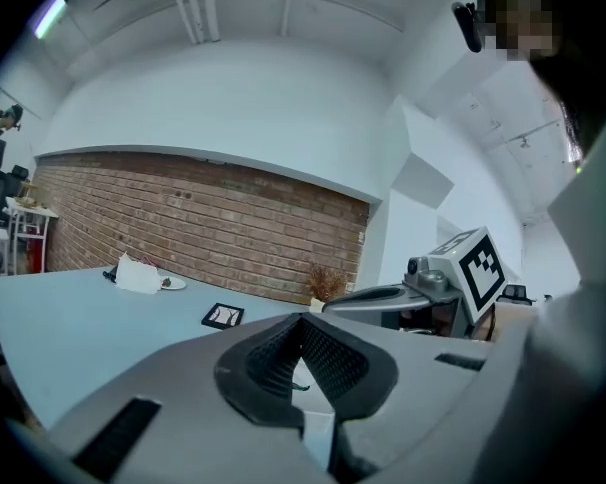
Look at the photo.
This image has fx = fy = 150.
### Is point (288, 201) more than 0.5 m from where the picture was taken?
yes

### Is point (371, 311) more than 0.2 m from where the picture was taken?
no

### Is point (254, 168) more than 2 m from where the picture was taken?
no

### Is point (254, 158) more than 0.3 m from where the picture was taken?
yes

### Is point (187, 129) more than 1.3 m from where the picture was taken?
no

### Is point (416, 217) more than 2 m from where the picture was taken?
no

